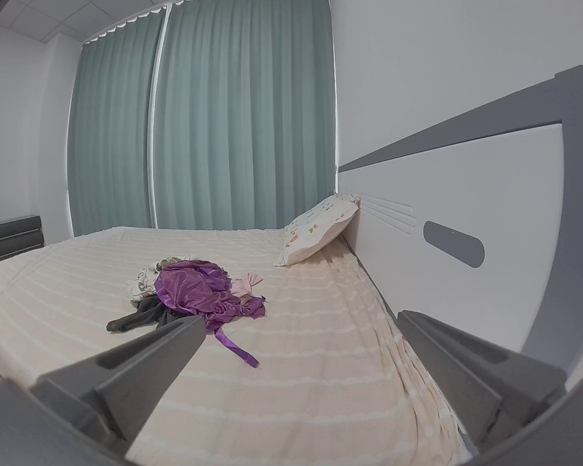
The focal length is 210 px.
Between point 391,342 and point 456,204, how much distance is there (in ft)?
1.078

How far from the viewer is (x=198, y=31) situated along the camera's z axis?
1.471 meters

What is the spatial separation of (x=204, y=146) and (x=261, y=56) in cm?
100.1

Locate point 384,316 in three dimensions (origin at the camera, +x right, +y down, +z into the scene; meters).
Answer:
(0.238, 0.219, 0.505)

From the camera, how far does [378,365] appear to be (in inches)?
14.69

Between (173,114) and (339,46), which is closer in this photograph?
(339,46)

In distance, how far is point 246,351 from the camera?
1.422 feet

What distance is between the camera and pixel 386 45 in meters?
0.438

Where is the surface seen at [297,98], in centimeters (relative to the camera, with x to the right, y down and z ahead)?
(4.9, -116.6, 163.2)

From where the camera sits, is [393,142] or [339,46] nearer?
[393,142]

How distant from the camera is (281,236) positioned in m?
1.388

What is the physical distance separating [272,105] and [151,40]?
5.595ft

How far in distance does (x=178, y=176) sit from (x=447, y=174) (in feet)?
6.925

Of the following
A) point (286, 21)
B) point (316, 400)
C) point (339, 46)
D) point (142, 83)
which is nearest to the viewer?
point (316, 400)

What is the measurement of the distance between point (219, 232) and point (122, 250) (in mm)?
673

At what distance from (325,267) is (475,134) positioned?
715 millimetres

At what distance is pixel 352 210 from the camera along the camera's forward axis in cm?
85.2

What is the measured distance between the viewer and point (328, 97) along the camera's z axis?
1599mm

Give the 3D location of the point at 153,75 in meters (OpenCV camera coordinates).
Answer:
(-1.459, -1.592, 1.595)

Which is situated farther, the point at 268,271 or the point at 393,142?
the point at 268,271

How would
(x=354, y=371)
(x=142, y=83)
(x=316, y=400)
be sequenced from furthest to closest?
(x=142, y=83) → (x=354, y=371) → (x=316, y=400)

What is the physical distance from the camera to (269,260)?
97.3 cm

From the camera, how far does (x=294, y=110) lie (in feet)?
5.463
